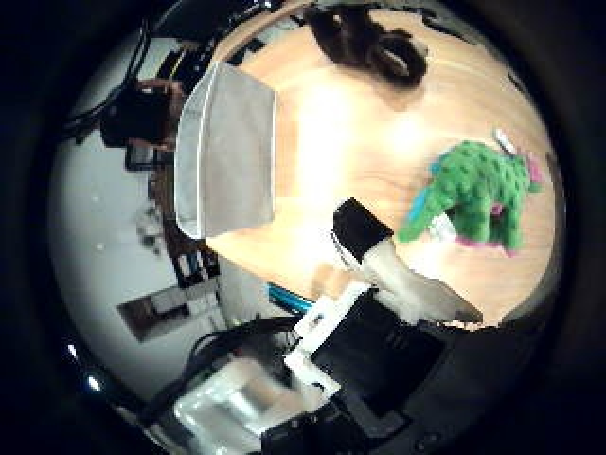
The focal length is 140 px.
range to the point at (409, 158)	16.1 cm
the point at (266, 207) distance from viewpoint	30.1 cm
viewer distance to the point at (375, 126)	17.7 cm
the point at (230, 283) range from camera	231.7 cm
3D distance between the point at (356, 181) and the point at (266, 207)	18.9 cm
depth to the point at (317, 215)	26.4 cm
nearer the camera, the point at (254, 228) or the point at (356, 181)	the point at (356, 181)
